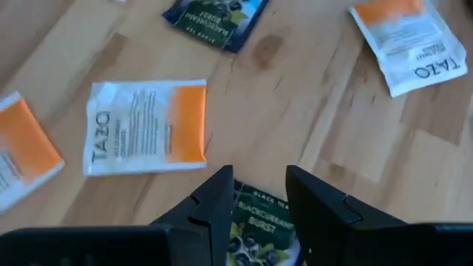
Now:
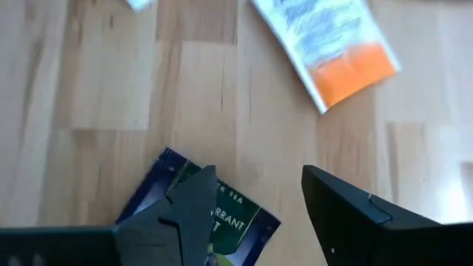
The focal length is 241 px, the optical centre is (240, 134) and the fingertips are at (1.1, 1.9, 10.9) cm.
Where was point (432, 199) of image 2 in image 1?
out of view
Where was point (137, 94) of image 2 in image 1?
[377, 155]
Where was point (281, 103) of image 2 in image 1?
out of view
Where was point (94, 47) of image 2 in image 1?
[358, 113]
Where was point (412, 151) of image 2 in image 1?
out of view
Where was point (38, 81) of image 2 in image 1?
[318, 124]
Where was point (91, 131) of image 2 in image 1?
[341, 168]
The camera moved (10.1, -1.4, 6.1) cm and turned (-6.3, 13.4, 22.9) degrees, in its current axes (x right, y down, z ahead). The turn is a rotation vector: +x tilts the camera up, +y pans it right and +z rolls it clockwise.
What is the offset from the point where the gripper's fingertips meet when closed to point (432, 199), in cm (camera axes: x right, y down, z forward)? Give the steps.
Match in image 1: out of view, so can't triangulate
Depth by eye: about 13.5 cm
Right of the camera: about 10.9 cm
Down from the camera: about 3.7 cm
From the fingertips = (right, down, depth) - fingertips = (10.9, 3.7, 13.5) - (1.1, 1.9, 10.9) = (9.8, 1.8, 2.6) cm
Between the fingers? no
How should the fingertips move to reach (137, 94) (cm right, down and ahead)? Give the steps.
Match in image 1: (377, 155)
Lens distortion: small
Corrected for the turn = (377, 155) rotated by (6.3, -13.4, -22.9) degrees = (305, 89)
Parallax in x = 305 - 137 = 168 px
Pixels from centre = 305 - 240 = 65 px
Depth = (focal length * move right - pixels from centre * move ahead) / parallax = (241 * 10.1 - 65 * 6.1) / 168 = (2434.1 - 396.5) / 168 = 2037.6 / 168 = 12.1 cm
Right of the camera = (x - centre x) * depth / focal length = (137 - 240) * 12.1 / 241 = -5.2 cm
Down from the camera = (y - centre y) * depth / focal length = (94 - 134) * 12.1 / 241 = -2.0 cm
From the fingertips = (right, down, depth) - fingertips = (-5.2, -2.0, 12.1) - (1.1, 1.9, 10.9) = (-6.3, -3.9, 1.2) cm
Between the fingers? no
